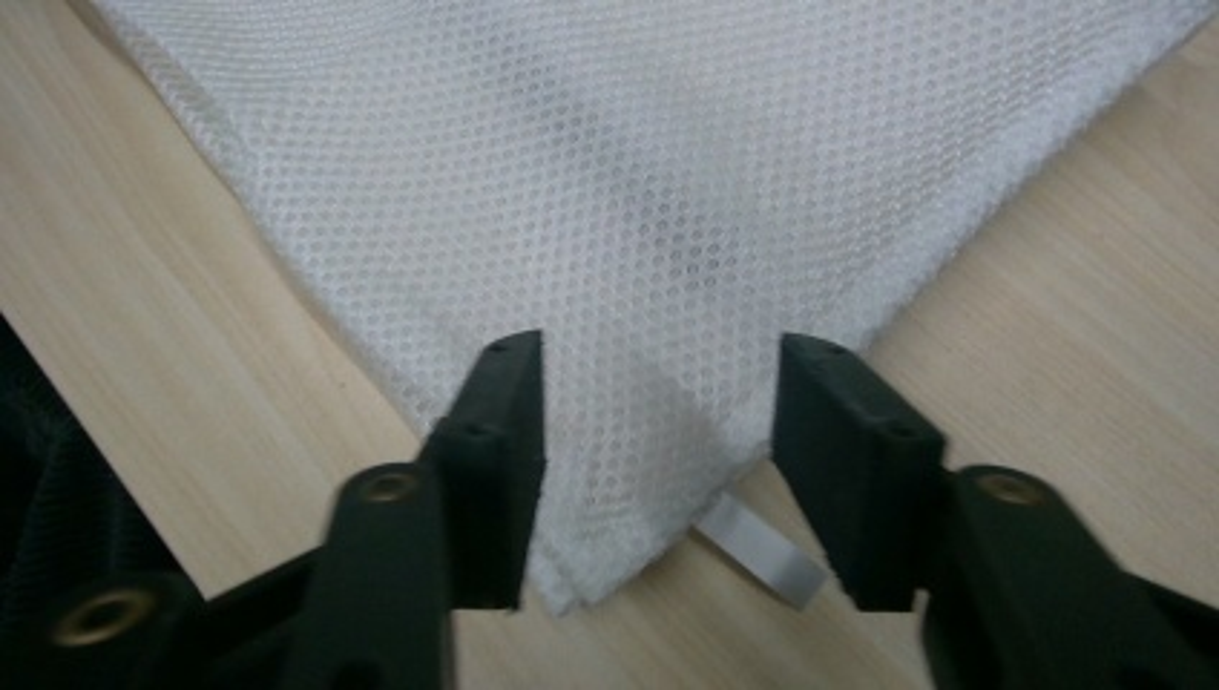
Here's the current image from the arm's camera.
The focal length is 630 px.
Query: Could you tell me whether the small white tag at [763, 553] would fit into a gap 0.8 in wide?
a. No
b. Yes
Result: b.
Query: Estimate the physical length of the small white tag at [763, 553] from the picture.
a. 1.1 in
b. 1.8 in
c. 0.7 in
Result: a.
